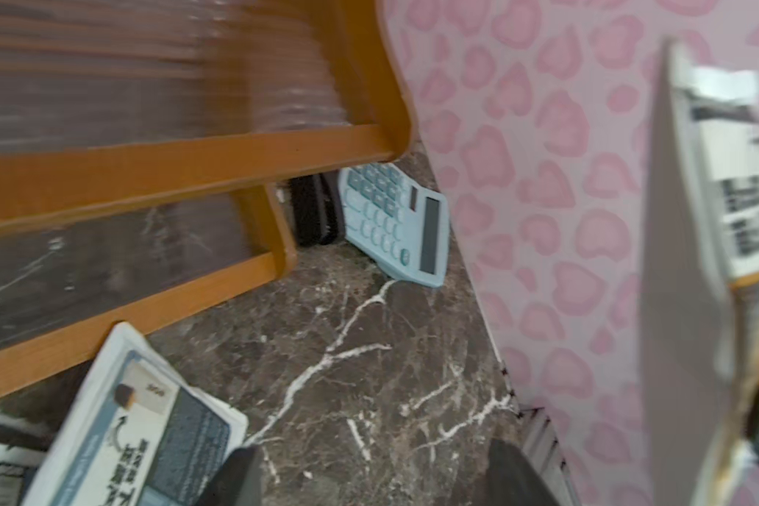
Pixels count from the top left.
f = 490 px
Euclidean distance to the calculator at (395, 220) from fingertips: 42.7 cm
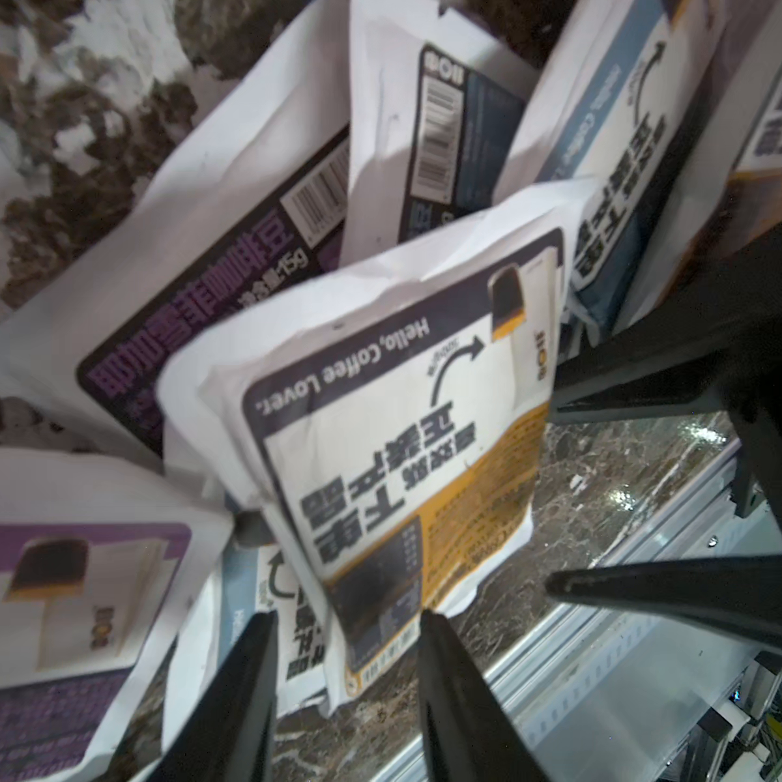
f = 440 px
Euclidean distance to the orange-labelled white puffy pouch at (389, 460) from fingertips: 3.9 cm
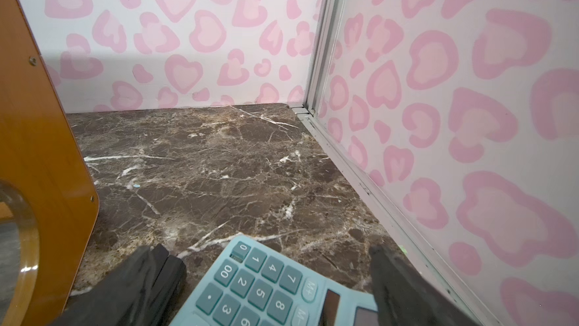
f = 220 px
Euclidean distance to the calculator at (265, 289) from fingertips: 10.3 cm
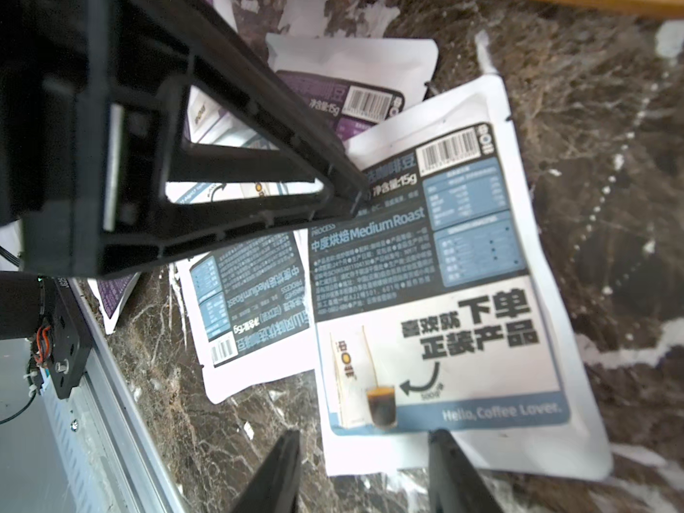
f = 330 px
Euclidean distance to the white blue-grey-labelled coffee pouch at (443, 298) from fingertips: 5.3 cm
